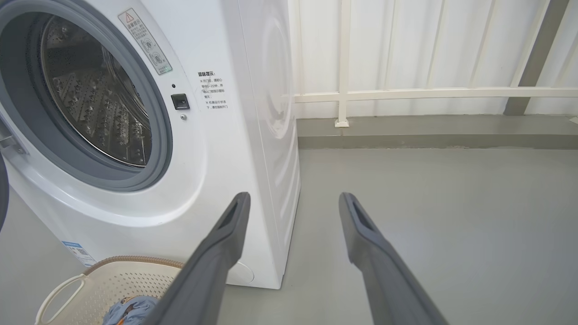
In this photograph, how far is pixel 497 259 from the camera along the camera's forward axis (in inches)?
20.40

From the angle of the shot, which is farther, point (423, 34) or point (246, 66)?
point (423, 34)

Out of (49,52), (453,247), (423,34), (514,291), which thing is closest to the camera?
(49,52)

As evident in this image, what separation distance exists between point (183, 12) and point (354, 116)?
103.3 centimetres

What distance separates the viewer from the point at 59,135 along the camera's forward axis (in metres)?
0.417

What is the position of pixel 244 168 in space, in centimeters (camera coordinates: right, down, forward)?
(-6.4, 0.8, 32.3)

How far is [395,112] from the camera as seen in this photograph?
1114 millimetres

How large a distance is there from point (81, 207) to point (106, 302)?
8.63 inches

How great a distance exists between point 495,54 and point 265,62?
3.294 ft

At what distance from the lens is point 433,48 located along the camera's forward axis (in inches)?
34.69

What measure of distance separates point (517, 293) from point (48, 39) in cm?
102.5

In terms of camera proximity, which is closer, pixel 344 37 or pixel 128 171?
pixel 128 171

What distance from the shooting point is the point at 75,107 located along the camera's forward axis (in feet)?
1.523

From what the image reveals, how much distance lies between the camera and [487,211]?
64.5cm

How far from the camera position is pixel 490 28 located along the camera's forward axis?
2.562 ft

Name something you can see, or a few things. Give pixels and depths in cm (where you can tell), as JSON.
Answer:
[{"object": "white panelled wall", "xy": [406, 44], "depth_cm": 89.6}, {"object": "low grey kerb", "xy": [429, 131], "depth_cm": 96.7}, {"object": "white rail", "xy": [452, 92], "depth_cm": 91.7}, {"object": "grey beam", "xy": [539, 58]}, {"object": "slim white post", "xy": [344, 58], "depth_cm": 92.9}]

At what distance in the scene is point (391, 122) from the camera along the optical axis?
1082mm

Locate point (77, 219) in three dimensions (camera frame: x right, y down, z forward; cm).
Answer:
(-45.7, 12.4, 47.0)
